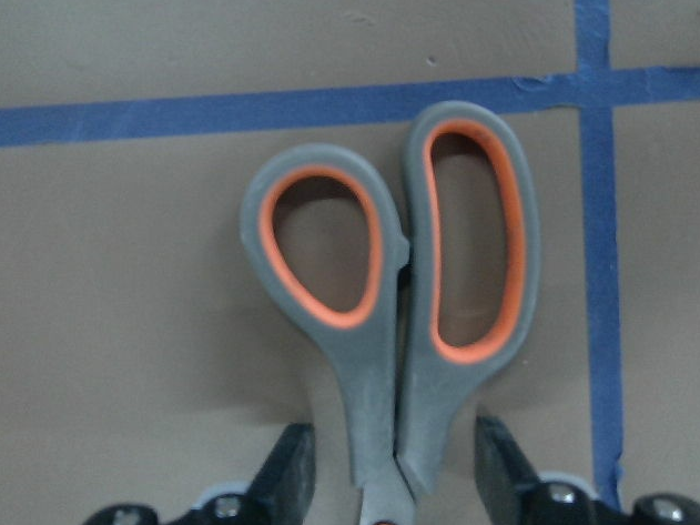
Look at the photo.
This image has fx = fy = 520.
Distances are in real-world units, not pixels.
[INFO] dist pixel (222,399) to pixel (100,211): 61 mm
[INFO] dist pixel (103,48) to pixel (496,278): 123 mm
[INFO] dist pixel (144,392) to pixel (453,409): 86 mm
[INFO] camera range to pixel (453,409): 141 mm
